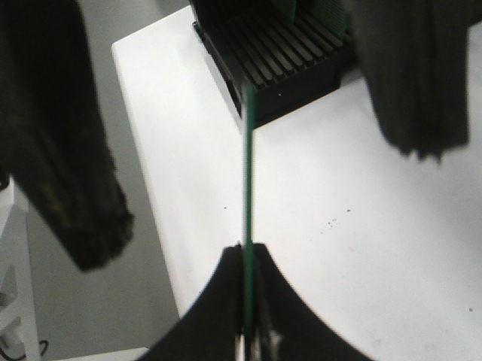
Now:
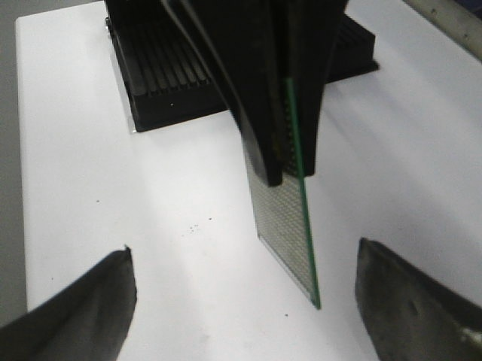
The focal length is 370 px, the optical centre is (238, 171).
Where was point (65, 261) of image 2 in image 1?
[207, 271]
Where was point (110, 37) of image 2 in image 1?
[201, 41]
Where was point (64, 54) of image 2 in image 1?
[161, 68]
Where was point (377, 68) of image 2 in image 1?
out of view
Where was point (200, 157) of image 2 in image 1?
[321, 145]
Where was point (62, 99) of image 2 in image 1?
[169, 111]
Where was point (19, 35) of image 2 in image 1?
[118, 59]
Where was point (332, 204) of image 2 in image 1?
out of view
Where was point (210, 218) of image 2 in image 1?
[348, 210]
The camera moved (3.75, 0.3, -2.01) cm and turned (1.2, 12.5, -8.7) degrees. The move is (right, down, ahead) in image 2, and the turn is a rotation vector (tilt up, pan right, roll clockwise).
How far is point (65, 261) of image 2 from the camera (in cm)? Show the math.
In image 1: (207, 271)
Lens distortion: small
Without the rotation = (207, 271) rotated by (-1.2, -12.5, 8.7) degrees = (106, 272)
Shift in x = 106 - 65 = 41 px
Pixels from centre = 106 - 238 = -132 px
Depth = (focal length * move right - pixels from centre * move ahead) / shift = (370 * 3.75 - (-132) * (-2.01)) / 41 = (1387.5 - 265.32) / 41 = 1122.18 / 41 = 27.4 cm
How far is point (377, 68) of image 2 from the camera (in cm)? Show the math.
In image 1: out of view, so can't triangulate
Depth ≈ 41.3 cm
